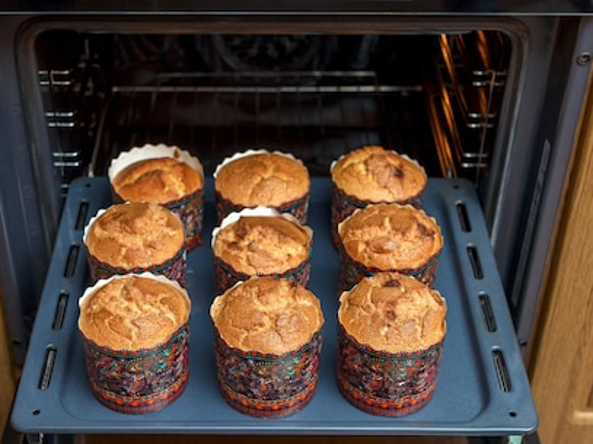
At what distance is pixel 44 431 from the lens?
1236 millimetres

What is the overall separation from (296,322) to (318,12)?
379mm

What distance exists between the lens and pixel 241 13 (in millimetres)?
1266

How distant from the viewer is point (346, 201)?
1478mm

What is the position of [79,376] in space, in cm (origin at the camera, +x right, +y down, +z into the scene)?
(-28, 20, 131)

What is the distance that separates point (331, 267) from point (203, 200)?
233 mm

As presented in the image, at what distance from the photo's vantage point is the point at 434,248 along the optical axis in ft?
4.50

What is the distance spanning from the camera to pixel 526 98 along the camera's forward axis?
54.8 inches

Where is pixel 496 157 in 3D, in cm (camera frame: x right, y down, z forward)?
(29, -9, 147)

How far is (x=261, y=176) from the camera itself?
147 centimetres

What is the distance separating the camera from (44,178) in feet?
4.85

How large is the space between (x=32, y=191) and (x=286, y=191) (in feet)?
1.23

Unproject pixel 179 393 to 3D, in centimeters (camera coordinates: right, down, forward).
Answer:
(-15, 22, 128)

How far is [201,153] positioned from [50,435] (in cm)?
63

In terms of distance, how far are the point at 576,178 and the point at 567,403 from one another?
0.46m

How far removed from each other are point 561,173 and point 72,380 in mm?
713

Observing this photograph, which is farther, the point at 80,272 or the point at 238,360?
the point at 80,272

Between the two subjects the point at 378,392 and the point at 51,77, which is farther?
the point at 51,77

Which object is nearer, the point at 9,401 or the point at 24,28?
the point at 24,28

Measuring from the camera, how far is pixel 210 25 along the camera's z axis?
4.34 ft

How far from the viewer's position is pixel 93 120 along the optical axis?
5.81ft
